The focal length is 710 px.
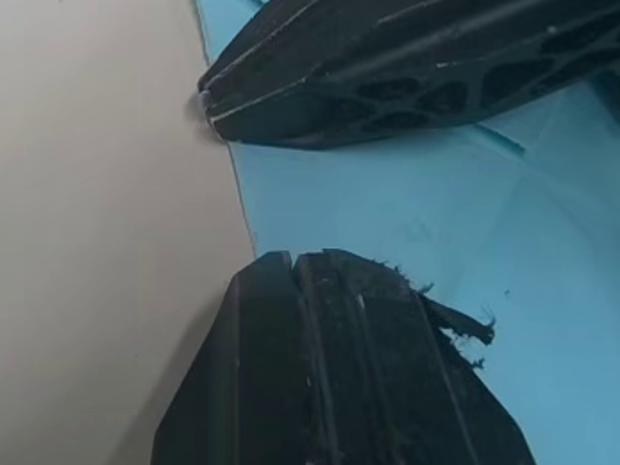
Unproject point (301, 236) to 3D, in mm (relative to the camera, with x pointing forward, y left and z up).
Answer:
(105, 2, -1)

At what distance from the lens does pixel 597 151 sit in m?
0.122

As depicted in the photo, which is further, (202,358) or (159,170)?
(159,170)

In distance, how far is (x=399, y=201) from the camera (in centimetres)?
10.9

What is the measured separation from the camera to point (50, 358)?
0.288 feet

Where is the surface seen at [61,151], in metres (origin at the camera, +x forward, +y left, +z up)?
(0.102, 0.037, 0.012)

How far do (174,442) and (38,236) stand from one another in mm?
43

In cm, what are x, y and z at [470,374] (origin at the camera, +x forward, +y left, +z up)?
(7.1, -1.6, -1.4)

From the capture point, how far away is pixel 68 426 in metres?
0.085

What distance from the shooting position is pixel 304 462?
0.057 meters

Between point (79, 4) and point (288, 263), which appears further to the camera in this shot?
point (79, 4)

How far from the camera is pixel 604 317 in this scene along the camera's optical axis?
0.106 metres

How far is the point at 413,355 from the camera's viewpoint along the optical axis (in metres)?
0.067

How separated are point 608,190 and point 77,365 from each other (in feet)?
0.288

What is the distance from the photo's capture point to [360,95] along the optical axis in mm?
100

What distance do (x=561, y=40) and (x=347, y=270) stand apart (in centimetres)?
4.8

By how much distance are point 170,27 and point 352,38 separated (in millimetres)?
38

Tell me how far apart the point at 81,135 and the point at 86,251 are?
0.065 feet

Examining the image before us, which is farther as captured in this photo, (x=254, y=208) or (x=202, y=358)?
(x=254, y=208)

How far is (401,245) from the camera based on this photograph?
0.345 ft

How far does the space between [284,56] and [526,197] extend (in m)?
0.044
